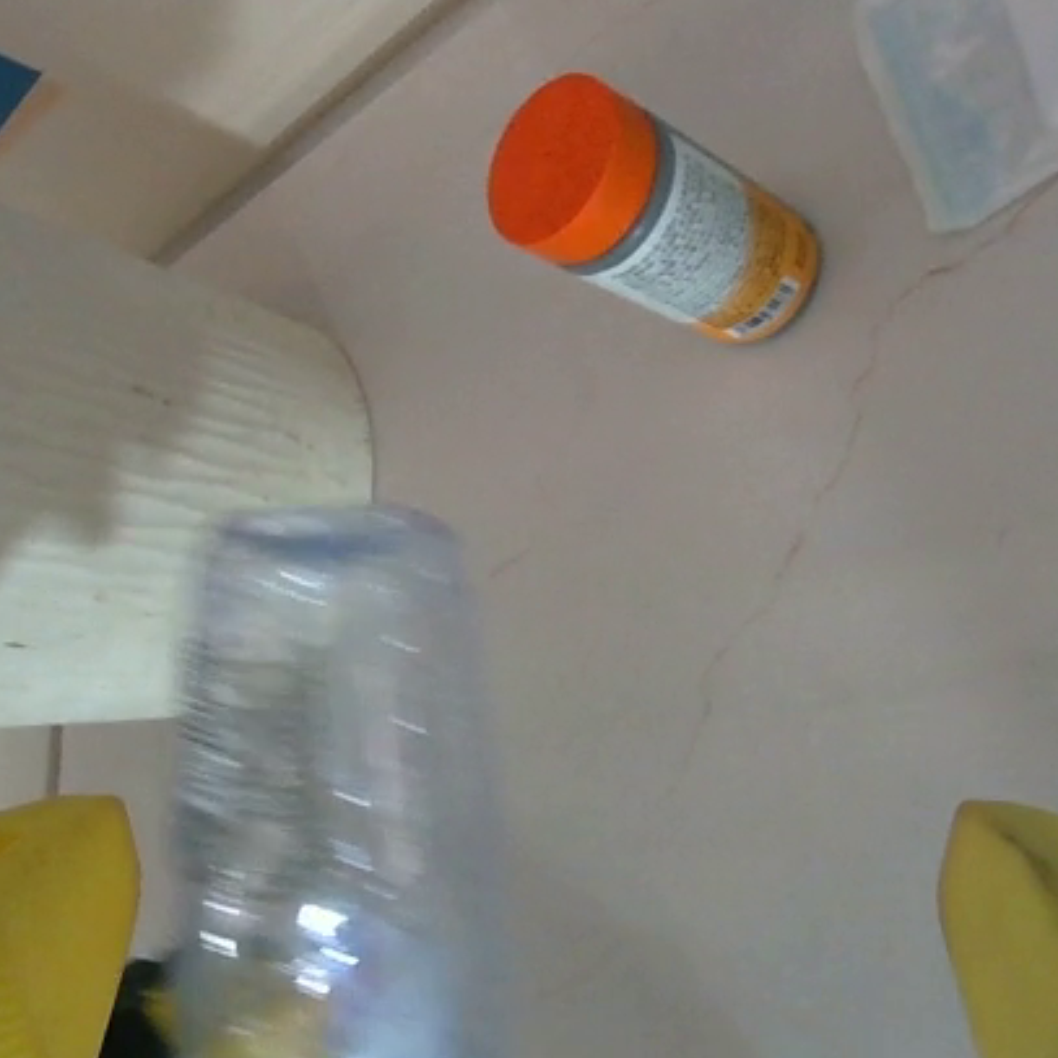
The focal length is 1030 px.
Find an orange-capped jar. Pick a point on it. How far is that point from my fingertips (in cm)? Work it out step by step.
Where the fingertips would meet: at (539, 848), depth ≈ 9.4 cm
Orange-capped jar: at (601, 191), depth ≈ 27.5 cm
Forward = object depth - fingertip depth = 27.5 - 9.4 = 18.1 cm
Right of the fingertips ≈ 1.9 cm
Down from the fingertips ≈ -11.2 cm
Distance = sqrt(forward^2 + right^2 + down^2) = sqrt(18.1^2 + 1.9^2 + (-11.2)^2) = 21.4 cm
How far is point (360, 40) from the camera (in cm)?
58.4
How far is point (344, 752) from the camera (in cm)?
16.3
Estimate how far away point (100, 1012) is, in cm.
8.9
